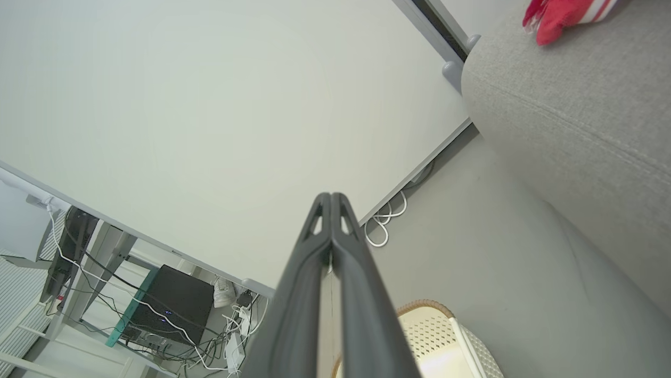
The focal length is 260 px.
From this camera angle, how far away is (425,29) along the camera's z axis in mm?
607

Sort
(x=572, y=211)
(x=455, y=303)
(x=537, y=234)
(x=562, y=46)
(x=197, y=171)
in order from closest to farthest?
(x=562, y=46) → (x=572, y=211) → (x=537, y=234) → (x=455, y=303) → (x=197, y=171)

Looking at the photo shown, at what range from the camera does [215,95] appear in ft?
2.080

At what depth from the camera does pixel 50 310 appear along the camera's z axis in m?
1.142

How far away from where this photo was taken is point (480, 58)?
1.201 feet

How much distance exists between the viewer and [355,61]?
62.6cm

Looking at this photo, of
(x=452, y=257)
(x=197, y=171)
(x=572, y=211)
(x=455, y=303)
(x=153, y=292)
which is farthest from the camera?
(x=153, y=292)

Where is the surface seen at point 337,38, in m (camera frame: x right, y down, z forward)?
(0.005, -0.350, 0.597)

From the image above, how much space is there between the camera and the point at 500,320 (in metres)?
0.476

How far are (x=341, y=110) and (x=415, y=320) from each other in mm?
510

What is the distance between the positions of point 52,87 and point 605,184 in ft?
3.297

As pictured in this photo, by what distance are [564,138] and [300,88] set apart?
0.552m

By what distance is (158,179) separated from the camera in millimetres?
732

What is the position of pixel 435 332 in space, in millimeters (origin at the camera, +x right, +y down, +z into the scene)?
(190, 274, 490)

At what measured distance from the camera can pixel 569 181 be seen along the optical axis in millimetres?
240

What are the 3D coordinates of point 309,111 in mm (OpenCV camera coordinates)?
(-70, -203, 676)

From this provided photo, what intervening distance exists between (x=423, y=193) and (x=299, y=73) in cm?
51.1

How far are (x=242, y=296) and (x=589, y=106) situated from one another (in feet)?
4.974

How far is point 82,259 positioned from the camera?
0.980 m

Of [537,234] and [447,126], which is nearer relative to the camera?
[537,234]

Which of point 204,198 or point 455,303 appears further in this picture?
point 204,198

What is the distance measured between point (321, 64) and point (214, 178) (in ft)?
1.431
